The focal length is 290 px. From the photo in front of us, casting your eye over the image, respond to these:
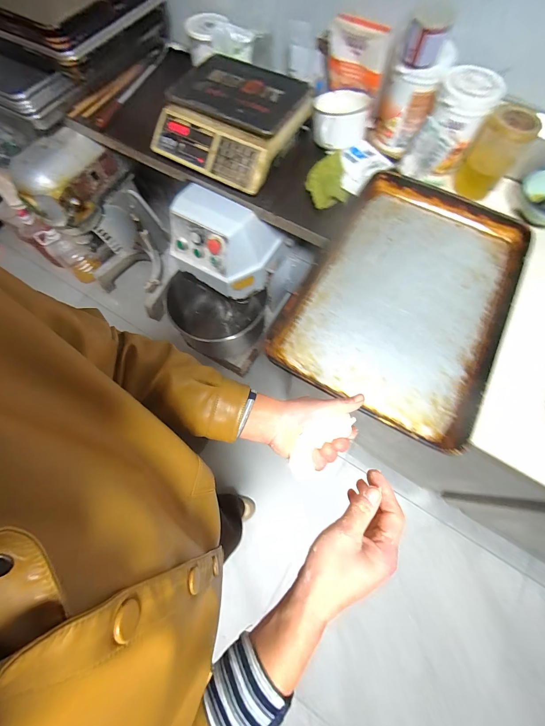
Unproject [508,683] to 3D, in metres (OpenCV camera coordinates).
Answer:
(0.847, 1.154, 1.056)

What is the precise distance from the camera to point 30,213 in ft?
4.40

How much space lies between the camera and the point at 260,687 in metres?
0.23

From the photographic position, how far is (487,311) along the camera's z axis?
660 millimetres

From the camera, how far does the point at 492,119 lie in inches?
25.24

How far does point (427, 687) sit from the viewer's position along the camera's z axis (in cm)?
109.9

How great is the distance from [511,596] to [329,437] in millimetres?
1381

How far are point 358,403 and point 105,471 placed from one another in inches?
11.25

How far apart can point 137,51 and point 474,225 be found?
116.6cm

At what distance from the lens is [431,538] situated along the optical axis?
4.159 ft

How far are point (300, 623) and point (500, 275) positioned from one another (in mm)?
808

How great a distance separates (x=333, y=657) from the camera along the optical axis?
1203 mm

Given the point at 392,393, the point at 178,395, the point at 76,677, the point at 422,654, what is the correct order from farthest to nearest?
1. the point at 422,654
2. the point at 392,393
3. the point at 178,395
4. the point at 76,677

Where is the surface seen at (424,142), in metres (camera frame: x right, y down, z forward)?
(0.369, -0.535, 0.712)

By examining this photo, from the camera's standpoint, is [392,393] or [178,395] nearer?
[178,395]

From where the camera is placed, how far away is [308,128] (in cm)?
83.1

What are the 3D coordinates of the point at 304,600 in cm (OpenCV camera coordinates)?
(2.7, 20.2, 24.9)

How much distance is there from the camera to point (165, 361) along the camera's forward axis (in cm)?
34.1

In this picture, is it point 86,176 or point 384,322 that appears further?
point 86,176

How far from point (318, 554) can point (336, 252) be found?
0.64 metres

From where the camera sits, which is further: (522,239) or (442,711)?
(442,711)

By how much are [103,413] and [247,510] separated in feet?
3.81

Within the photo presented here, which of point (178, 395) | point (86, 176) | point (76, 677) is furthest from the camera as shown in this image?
point (86, 176)
